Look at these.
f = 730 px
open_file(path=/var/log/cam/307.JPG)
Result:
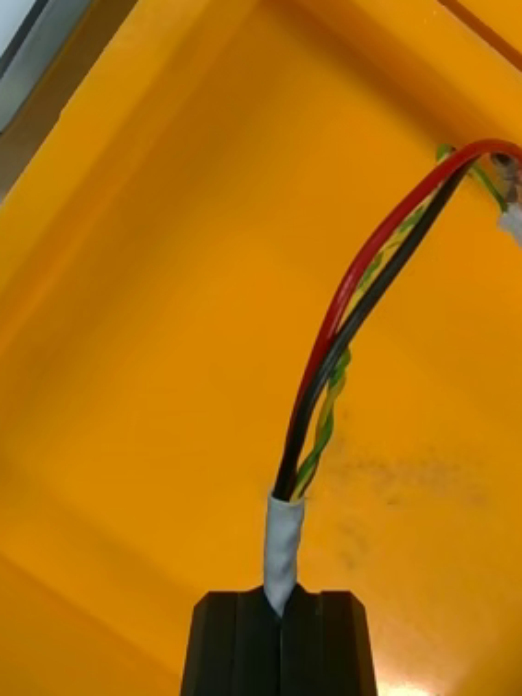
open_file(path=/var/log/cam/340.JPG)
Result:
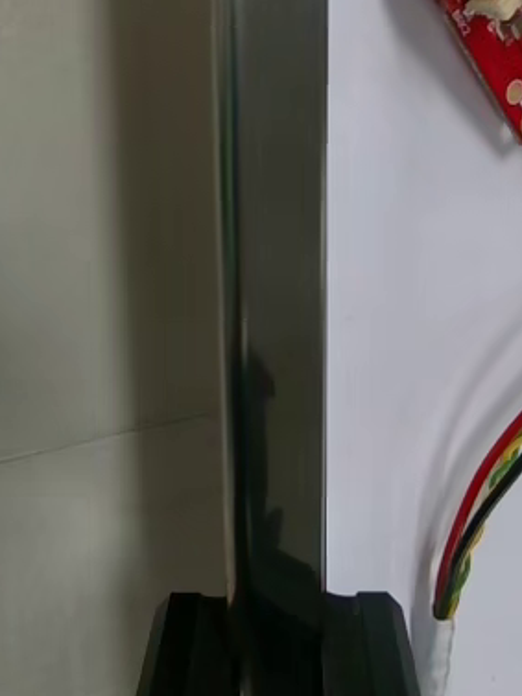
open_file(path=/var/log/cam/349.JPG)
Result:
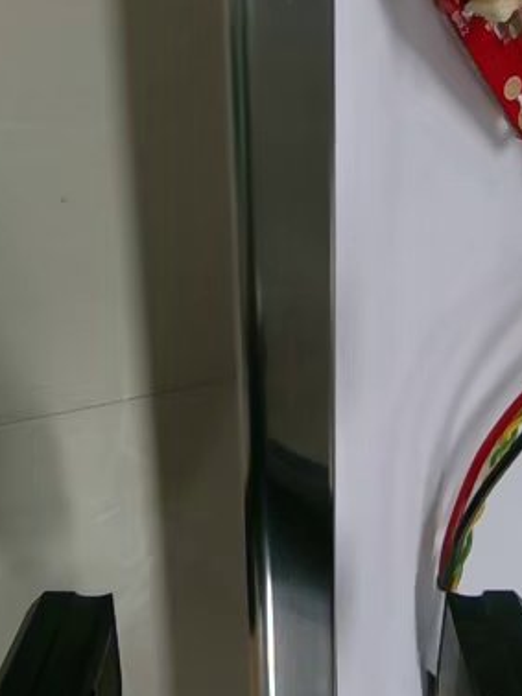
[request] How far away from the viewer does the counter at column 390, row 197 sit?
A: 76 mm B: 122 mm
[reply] B: 122 mm
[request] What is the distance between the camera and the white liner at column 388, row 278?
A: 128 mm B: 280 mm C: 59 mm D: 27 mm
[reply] A: 128 mm
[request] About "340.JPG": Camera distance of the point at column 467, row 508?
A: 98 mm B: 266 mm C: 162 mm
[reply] C: 162 mm
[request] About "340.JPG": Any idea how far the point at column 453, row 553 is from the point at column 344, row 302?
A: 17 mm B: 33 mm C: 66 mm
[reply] C: 66 mm
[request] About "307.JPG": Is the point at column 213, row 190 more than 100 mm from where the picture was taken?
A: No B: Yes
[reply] B: Yes
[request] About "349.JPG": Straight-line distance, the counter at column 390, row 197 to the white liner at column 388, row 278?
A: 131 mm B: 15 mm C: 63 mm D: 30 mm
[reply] B: 15 mm
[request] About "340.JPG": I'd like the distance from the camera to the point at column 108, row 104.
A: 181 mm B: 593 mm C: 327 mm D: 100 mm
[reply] D: 100 mm
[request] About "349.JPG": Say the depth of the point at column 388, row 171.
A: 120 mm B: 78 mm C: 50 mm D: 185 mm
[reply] A: 120 mm
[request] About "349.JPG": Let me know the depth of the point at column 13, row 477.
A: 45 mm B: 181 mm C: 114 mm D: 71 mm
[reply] C: 114 mm
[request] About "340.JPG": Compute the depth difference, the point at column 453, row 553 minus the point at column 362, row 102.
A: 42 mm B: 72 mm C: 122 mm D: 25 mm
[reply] A: 42 mm
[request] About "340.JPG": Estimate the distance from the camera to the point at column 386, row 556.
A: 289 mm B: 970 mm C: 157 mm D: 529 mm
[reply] C: 157 mm
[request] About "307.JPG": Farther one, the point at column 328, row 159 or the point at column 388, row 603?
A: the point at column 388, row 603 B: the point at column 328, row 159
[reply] A: the point at column 388, row 603
